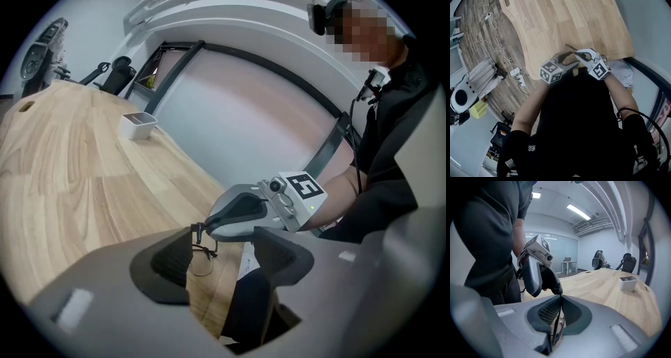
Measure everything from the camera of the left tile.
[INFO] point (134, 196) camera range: 17 cm
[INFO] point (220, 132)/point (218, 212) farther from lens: Point (220, 132)
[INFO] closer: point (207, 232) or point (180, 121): Point (207, 232)
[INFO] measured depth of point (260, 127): 80 cm
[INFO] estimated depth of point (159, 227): 16 cm
